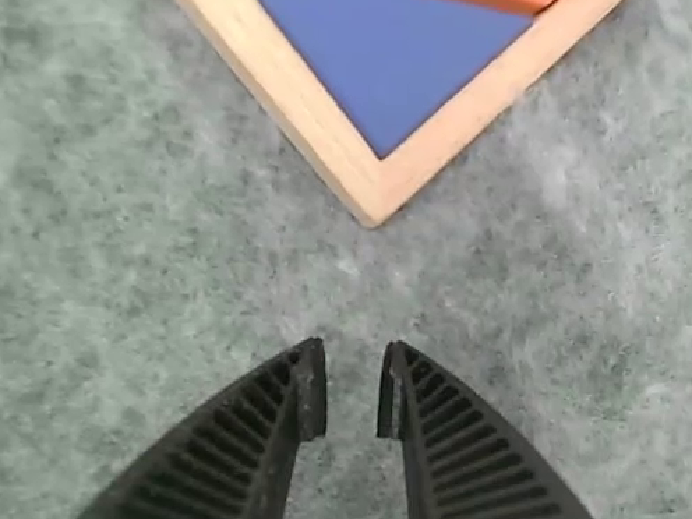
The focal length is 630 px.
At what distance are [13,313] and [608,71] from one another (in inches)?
5.71

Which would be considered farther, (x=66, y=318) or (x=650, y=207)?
(x=650, y=207)

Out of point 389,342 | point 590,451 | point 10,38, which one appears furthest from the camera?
point 590,451

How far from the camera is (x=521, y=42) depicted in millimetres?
139

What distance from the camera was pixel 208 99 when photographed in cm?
12.5

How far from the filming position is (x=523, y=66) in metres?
0.14

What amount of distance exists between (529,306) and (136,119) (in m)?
0.10

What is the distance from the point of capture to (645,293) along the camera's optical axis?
0.17 m

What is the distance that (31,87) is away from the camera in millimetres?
115

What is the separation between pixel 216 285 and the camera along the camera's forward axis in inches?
5.03

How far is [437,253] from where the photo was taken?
0.474 feet

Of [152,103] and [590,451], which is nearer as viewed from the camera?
[152,103]

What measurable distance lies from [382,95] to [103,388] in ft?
0.26

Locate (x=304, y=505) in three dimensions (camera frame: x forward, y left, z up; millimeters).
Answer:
(136, 9, -53)

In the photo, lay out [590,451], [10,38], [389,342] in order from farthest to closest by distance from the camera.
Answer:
[590,451] → [389,342] → [10,38]

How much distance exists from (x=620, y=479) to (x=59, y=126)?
0.512 feet

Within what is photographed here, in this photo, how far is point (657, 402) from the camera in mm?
169

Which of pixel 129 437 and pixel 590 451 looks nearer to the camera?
pixel 129 437

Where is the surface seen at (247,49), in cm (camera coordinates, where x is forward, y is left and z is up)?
(11.7, 1.8, 3.9)

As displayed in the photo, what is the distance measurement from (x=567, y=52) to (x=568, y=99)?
11 mm

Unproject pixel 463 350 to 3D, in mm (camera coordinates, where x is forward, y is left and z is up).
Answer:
(148, -28, -21)

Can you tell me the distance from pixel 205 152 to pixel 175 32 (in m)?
0.02

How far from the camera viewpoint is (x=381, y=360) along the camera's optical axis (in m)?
0.14
